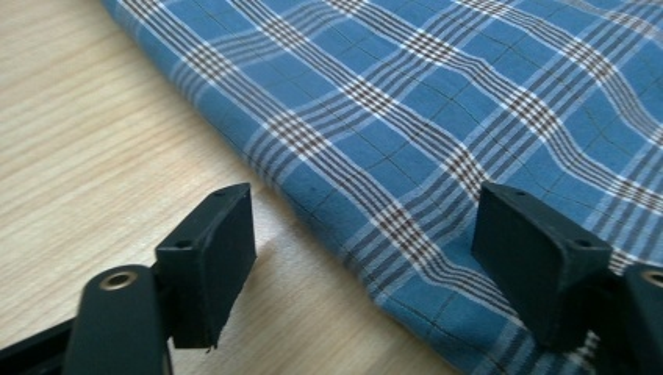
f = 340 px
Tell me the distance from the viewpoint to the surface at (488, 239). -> Roughly 89 mm.
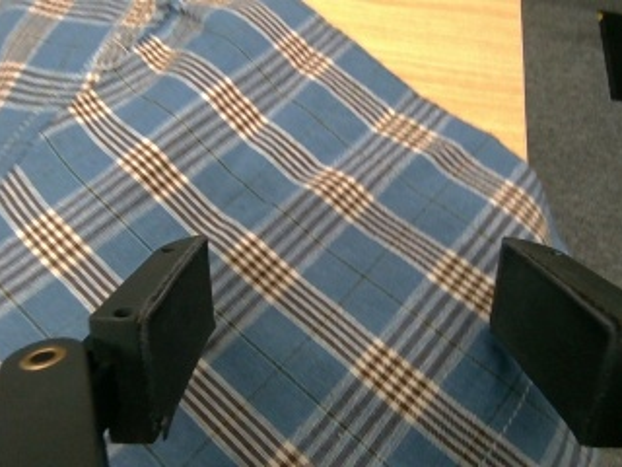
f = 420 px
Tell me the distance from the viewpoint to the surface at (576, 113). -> Roughly 957 mm.
